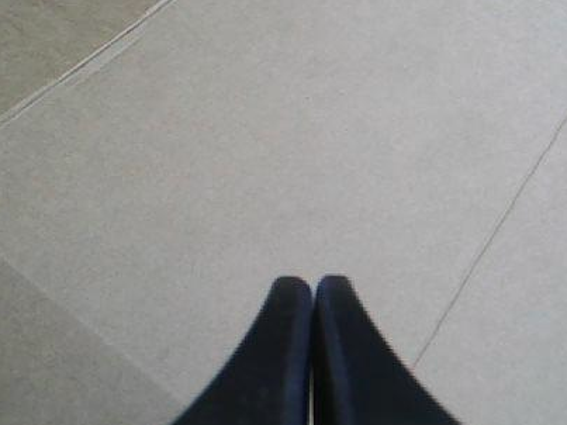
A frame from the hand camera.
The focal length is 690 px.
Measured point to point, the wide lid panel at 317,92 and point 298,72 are 1.4 cm apart.
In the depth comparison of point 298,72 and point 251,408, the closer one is point 251,408.
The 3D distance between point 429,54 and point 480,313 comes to 13.6 cm.
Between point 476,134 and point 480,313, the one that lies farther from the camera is point 476,134.
